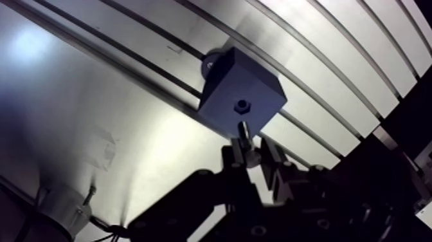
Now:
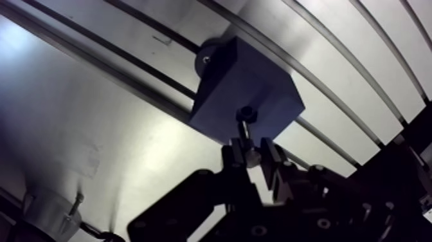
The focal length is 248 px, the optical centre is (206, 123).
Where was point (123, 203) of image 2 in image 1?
[133, 193]
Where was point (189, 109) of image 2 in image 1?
[196, 106]
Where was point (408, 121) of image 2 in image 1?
[384, 117]
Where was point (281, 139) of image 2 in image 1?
[272, 133]
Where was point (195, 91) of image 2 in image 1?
[200, 91]
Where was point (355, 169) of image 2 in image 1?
[338, 160]
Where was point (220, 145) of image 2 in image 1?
[221, 137]
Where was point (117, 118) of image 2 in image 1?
[134, 114]
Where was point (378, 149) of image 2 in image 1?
[359, 142]
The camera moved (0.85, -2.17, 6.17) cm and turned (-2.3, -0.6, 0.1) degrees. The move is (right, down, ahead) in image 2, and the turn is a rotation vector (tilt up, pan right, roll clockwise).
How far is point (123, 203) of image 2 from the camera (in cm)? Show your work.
In image 1: (133, 193)
Lens distortion: too large to triangulate
Estimated depth ≈ 41.0 cm
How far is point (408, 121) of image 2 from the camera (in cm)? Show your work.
In image 1: (384, 117)
Lens distortion: too large to triangulate
Estimated depth ≈ 27.0 cm
